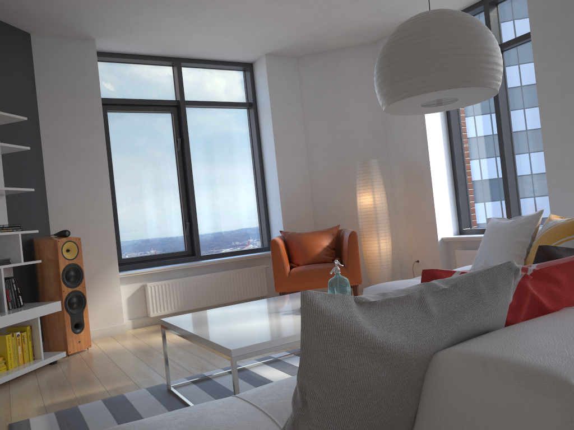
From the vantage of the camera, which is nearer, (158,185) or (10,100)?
(10,100)

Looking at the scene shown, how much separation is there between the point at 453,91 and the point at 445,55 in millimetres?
171

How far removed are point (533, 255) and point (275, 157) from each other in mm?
3469

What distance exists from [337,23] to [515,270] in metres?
4.80

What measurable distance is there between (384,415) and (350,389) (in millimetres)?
93

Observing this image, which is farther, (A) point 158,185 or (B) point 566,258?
(A) point 158,185

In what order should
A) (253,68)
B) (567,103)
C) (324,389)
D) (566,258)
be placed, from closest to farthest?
1. (324,389)
2. (566,258)
3. (567,103)
4. (253,68)

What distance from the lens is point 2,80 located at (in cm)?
436

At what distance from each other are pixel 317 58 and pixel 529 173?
2.84 metres

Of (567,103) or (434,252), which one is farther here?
(434,252)

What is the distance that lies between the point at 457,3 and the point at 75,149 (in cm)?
413

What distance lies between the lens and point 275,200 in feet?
20.1

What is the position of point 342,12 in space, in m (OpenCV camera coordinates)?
(0.56, -2.05, 5.01)

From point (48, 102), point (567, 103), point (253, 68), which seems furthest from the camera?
point (253, 68)

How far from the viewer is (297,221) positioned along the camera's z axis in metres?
6.11

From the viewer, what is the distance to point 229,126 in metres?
6.24

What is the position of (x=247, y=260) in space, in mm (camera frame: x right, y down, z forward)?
(-470, 543, 5910)

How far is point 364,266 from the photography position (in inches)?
239

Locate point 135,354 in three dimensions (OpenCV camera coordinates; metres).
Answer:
(-1.24, 1.15, 4.07)

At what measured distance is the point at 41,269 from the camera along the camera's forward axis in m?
4.31

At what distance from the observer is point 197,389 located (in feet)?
9.79

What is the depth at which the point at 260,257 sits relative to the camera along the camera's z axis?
19.7 ft

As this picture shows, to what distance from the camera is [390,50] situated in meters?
2.29
